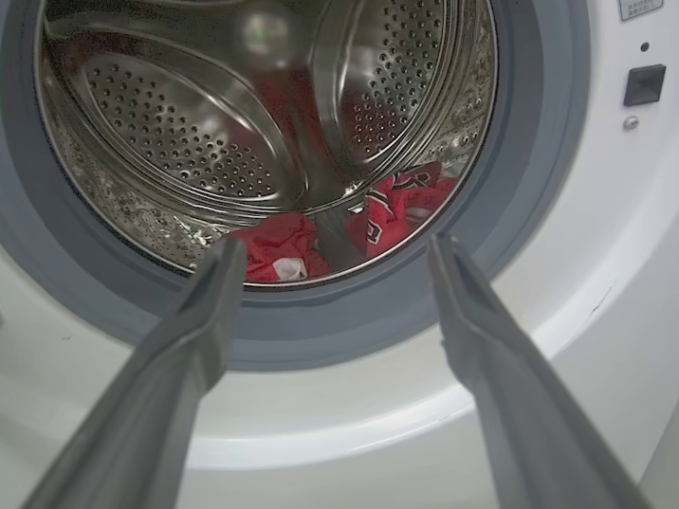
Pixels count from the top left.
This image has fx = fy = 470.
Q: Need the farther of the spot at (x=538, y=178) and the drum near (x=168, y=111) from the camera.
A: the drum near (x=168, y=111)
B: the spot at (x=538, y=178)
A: A
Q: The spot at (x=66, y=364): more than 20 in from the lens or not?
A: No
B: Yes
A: A
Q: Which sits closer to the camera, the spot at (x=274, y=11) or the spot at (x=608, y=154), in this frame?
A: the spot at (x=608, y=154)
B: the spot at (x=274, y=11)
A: A
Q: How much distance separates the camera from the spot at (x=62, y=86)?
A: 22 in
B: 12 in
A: A
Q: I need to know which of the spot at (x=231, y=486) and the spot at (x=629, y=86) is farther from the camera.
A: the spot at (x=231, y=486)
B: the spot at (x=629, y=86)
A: A
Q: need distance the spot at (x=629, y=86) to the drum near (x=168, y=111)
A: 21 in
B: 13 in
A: A
